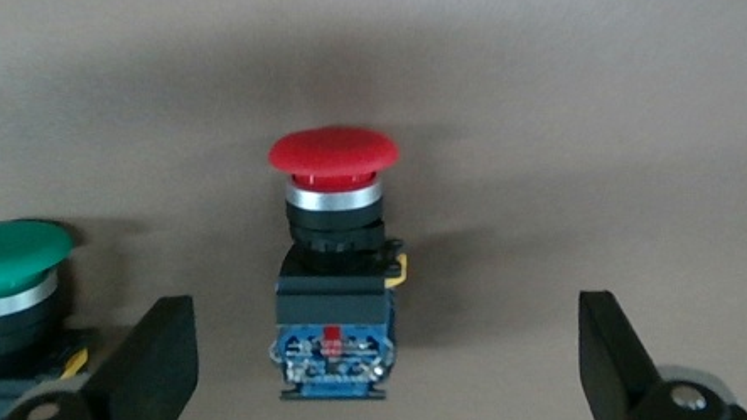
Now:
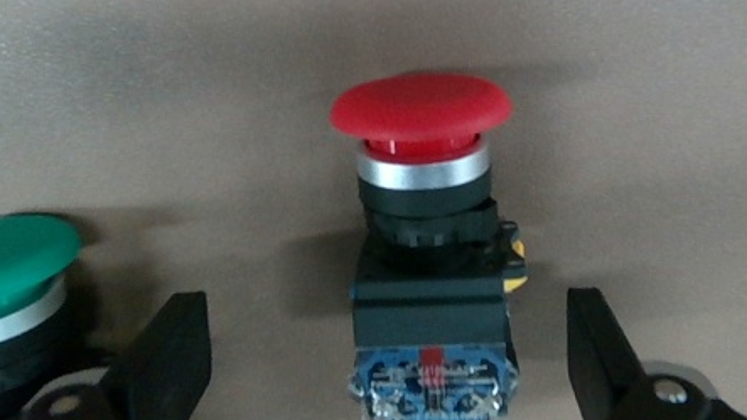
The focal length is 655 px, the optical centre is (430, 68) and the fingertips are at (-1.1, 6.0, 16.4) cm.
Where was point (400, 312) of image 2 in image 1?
[310, 299]
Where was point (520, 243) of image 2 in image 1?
[403, 255]
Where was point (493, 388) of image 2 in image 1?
[375, 358]
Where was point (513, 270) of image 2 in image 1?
[393, 271]
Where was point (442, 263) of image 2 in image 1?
[344, 265]
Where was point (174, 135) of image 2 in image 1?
[150, 164]
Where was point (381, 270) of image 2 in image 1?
[299, 269]
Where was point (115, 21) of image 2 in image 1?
[108, 75]
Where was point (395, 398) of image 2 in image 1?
[304, 365]
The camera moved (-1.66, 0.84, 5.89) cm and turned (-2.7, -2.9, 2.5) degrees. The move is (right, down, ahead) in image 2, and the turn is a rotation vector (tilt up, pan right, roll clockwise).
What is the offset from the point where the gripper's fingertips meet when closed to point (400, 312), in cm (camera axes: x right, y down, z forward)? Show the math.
Same point in image 1: (310, 299)
Lens distortion: small
With the camera's turn undone = (310, 299) rotated by (2.7, 2.9, -2.5) degrees = (355, 267)
Shift in x = 355 - 400 = -45 px
Pixels from centre = 355 - 430 = -75 px
Depth = (focal length × move right - pixels from centre × move ahead) / shift = (655 × (-1.66) - (-75) × 5.89) / (-45) = (-1087.3 - (-441.75)) / (-45) = -645.55 / (-45) = 14.3 cm
Right of the camera = (x - centre x) × depth / focal length = (400 - 430) × 14.3 / 655 = -0.7 cm
Down from the camera = (y - centre y) × depth / focal length = (312 - 68) × 14.3 / 655 = 5.3 cm
From the fingertips = (right, down, depth) - fingertips = (-0.7, 5.3, 14.3) - (-1.1, 6.0, 16.4) = (0.4, -0.7, -2.1) cm
Between the fingers? yes
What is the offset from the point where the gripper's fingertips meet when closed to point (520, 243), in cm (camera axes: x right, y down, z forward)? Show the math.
Same point in image 1: (403, 255)
Lens distortion: small
With the camera's turn undone = (403, 255) rotated by (2.7, 2.9, -2.5) degrees = (444, 222)
Shift in x = 444 - 520 = -76 px
Pixels from centre = 444 - 430 = 14 px
Depth = (focal length × move right - pixels from centre × move ahead) / shift = (655 × (-1.66) - 14 × 5.89) / (-76) = (-1087.3 - 82.46) / (-76) = -1169.76 / (-76) = 15.4 cm
Right of the camera = (x - centre x) × depth / focal length = (520 - 430) × 15.4 / 655 = 2.1 cm
Down from the camera = (y - centre y) × depth / focal length = (243 - 68) × 15.4 / 655 = 4.1 cm
From the fingertips = (right, down, depth) - fingertips = (2.1, 4.1, 15.4) - (-1.1, 6.0, 16.4) = (3.2, -1.9, -1.0) cm
Between the fingers? no
